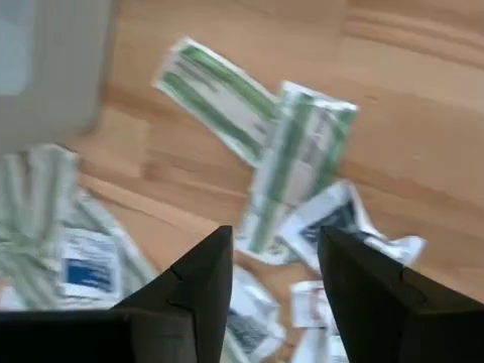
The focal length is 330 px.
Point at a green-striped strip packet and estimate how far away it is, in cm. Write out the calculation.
Position in the image: (204, 82)
Opposite edges: (170, 53), (267, 135)
Span in pixels = √((267 - 170)² + (135 - 53)²) = 127 px
True span ≈ 6.5 cm
Depth = focal length × true span / span in pixels = 330 × 6.5 / 127 = 16.9 cm
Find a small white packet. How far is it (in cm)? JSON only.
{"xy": [89, 260], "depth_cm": 21.5}
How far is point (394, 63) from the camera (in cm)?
13.6
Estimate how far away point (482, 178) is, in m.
0.14
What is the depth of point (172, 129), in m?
0.17
